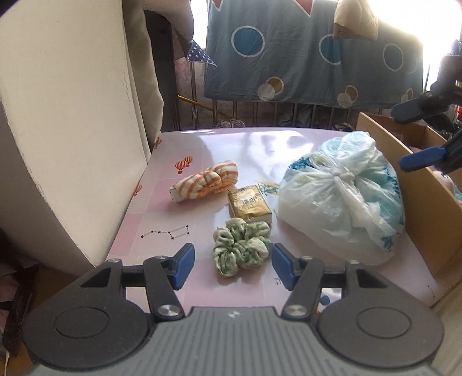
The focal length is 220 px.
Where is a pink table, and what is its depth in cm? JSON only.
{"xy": [162, 220], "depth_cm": 35.4}
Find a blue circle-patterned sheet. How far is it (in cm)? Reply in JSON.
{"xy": [312, 52], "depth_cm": 110.9}
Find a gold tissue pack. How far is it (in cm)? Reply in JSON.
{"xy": [250, 205], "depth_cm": 33.5}
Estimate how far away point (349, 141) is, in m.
0.334
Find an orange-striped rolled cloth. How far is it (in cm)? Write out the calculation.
Pixel: (206, 181)
Edges: (170, 196), (237, 171)
Apparent size = √((237 - 170)² + (196 - 171)²) = 72 px
Actual size ≈ 13.0 cm
Depth = focal length × actual size / apparent size = 220 × 13.0 / 72 = 39.7 cm
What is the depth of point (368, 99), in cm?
125.2
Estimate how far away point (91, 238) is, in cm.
27.2
